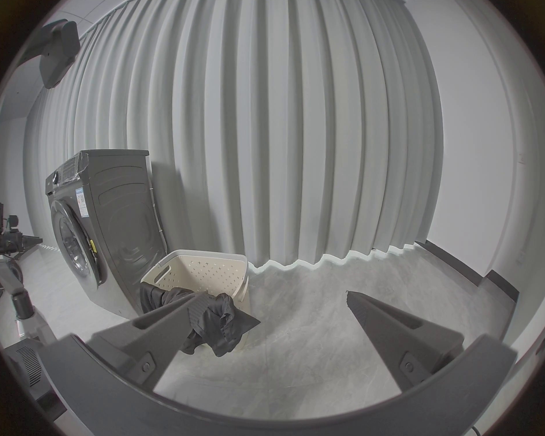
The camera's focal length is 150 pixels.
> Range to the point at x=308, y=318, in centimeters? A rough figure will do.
65cm or so.
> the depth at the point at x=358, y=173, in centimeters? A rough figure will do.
Close to 84cm.
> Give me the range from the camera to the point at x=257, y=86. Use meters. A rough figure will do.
Roughly 0.67m from the viewpoint.
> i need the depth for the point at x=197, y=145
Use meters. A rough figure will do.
0.79m, roughly.
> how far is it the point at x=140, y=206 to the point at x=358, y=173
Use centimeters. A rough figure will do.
Around 124cm.
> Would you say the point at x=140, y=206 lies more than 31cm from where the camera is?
Yes
